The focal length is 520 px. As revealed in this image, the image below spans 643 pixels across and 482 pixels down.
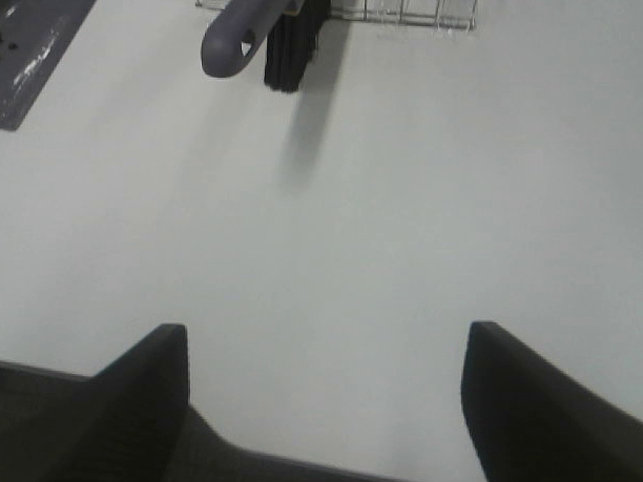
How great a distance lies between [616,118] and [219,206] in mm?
358

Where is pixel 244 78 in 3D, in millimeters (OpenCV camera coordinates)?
(-76, -160, 512)

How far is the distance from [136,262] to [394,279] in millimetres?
197

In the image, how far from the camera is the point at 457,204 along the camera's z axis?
1.392 feet

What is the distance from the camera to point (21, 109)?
19.43 inches

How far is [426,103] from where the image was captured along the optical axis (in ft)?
1.595

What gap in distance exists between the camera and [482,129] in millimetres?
466

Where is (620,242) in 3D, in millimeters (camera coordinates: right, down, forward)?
(226, 1, 401)

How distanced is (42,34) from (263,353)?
1.410 feet

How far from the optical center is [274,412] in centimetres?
34.2

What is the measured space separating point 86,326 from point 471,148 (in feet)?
1.105

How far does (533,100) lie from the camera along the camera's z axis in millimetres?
483

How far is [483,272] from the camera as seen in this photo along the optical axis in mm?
390

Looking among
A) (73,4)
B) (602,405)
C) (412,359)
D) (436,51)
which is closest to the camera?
(602,405)

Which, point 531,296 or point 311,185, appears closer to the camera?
point 531,296

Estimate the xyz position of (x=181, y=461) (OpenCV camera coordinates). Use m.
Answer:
(-0.085, 0.134, 0.328)

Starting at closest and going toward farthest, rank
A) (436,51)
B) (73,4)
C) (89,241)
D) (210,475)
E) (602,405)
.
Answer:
(602,405) < (210,475) < (89,241) < (436,51) < (73,4)

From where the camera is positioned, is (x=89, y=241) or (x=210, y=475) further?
(x=89, y=241)

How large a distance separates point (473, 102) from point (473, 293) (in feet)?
0.649

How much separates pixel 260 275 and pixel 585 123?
31.7 centimetres

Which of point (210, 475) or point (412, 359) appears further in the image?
point (412, 359)

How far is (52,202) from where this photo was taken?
17.24 inches

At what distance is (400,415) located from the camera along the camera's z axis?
338 mm
